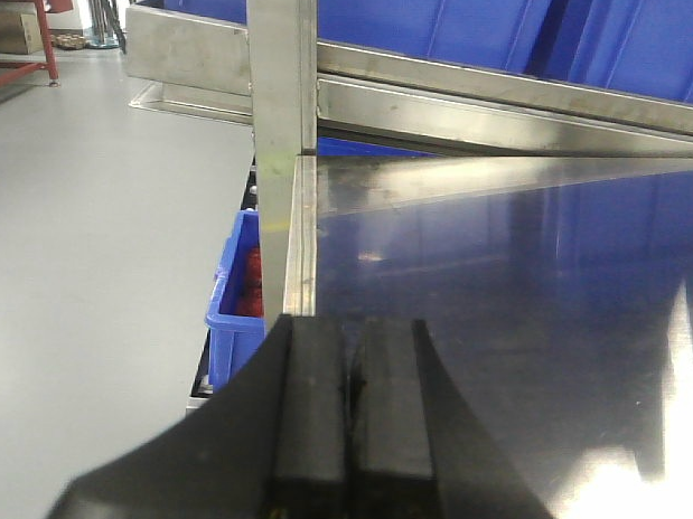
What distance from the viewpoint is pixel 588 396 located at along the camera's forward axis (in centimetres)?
28.1

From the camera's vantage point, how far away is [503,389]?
29.6 centimetres

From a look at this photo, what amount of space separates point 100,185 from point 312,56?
177.4 cm

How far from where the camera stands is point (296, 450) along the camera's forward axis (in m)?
0.077

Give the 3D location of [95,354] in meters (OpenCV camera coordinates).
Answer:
(-0.588, 0.221, 1.308)

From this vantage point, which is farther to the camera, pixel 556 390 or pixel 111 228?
pixel 111 228

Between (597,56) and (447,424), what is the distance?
0.637m

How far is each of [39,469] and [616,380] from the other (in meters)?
1.136

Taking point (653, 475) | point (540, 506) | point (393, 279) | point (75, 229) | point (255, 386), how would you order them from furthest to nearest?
point (75, 229)
point (393, 279)
point (653, 475)
point (255, 386)
point (540, 506)

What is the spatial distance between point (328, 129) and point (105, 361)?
3.189ft

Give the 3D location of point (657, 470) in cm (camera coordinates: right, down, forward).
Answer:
(14.2, 9.6, 26.3)

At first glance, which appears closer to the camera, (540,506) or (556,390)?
(540,506)

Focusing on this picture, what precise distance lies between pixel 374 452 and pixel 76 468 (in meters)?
1.196

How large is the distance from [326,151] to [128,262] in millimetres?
1233

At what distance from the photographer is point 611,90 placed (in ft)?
1.998

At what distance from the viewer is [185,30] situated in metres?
0.535

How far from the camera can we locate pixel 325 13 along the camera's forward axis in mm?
611

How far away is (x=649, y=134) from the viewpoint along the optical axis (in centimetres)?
60.1

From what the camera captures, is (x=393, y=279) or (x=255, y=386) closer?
(x=255, y=386)

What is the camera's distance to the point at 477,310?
1.108ft

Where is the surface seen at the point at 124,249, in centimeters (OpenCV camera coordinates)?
(-67.9, -3.0, 169.1)

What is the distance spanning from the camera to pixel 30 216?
6.207 feet

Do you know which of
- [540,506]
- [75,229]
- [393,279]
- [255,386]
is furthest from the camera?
[75,229]
